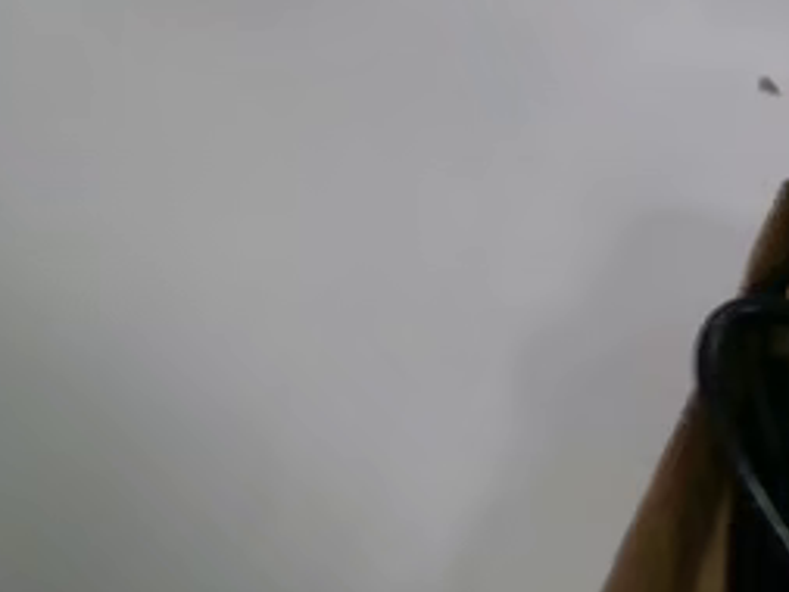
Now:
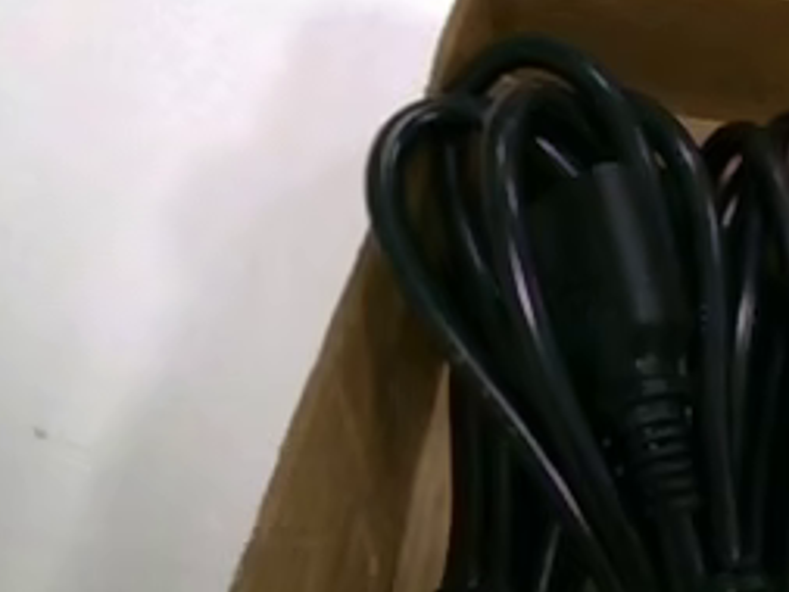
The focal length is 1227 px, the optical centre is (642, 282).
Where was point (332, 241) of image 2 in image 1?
[642, 401]
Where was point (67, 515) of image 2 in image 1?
out of view
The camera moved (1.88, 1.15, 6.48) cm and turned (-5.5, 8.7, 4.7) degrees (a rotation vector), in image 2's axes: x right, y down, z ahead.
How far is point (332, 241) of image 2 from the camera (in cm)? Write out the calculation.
Same point in image 1: (642, 401)
Lens distortion: small
Without the rotation = (642, 401) rotated by (5.5, -8.7, -4.7) degrees = (460, 291)
Disparity in x = 460 - 332 = 128 px
Pixels from centre = 460 - 642 = -182 px
Depth = (focal length * move right - pixels from centre * move ahead) / disparity = (1227 * 1.88 - (-182) * 6.48) / 128 = (2306.76 - (-1179.36)) / 128 = 3486.12 / 128 = 27.2 cm
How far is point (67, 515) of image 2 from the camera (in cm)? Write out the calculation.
Same point in image 1: out of view, so can't triangulate
Estimated depth: about 24.4 cm
